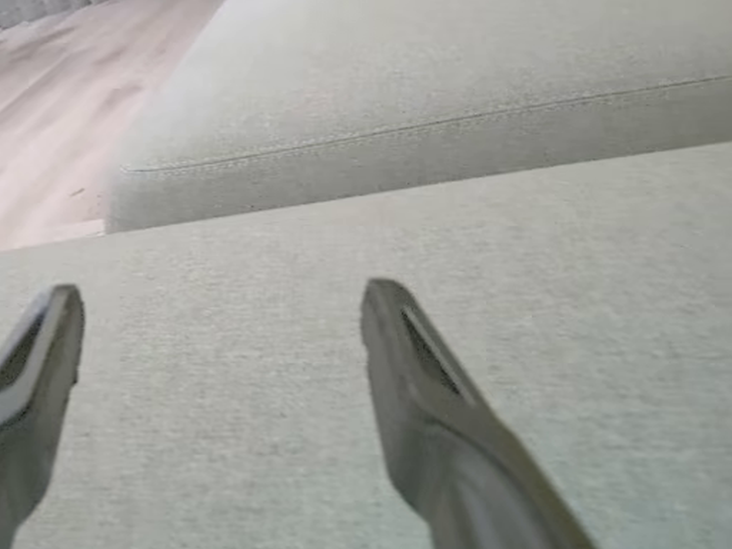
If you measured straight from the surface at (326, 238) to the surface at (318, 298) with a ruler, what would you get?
5.2 cm
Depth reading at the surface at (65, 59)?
243.0 cm
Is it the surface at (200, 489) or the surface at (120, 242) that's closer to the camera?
the surface at (200, 489)
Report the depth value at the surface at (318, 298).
26.2 cm
